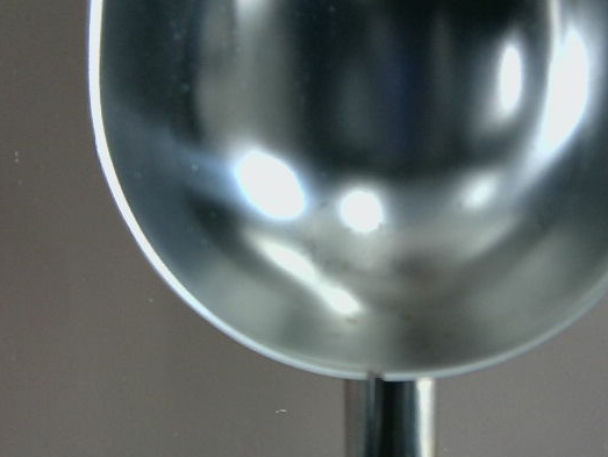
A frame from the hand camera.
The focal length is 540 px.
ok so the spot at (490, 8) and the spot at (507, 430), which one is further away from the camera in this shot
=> The farther one is the spot at (507, 430).
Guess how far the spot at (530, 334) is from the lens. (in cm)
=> Roughly 11.1 cm.
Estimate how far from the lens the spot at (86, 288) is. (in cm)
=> It's roughly 27.7 cm from the lens.
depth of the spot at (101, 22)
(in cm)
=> Roughly 11.2 cm from the viewpoint.
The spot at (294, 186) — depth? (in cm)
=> The depth is 13.1 cm.
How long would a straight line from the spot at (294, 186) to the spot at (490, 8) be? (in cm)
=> 6.3 cm or so.
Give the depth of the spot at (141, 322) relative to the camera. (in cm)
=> Maybe 28.2 cm.
